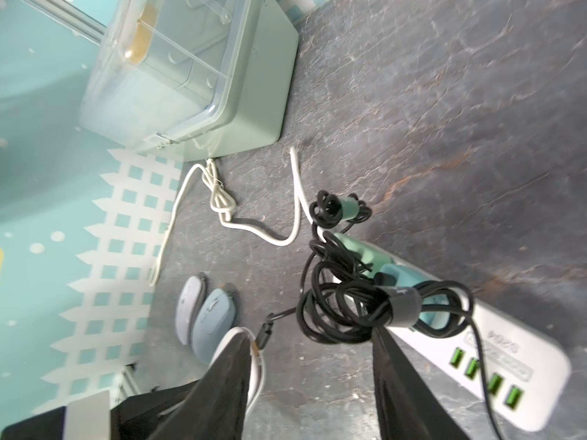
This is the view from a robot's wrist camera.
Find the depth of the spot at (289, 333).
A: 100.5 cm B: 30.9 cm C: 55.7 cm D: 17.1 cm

B

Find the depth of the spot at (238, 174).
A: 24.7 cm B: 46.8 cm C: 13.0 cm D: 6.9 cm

B

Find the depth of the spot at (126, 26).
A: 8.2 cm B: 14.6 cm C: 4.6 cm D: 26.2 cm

D

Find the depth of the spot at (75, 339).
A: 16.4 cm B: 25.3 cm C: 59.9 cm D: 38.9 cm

C

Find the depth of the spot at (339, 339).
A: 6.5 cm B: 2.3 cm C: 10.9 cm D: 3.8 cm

C

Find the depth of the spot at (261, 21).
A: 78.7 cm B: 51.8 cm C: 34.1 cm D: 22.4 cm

C

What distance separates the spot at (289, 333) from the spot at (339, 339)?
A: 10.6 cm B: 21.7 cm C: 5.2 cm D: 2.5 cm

B

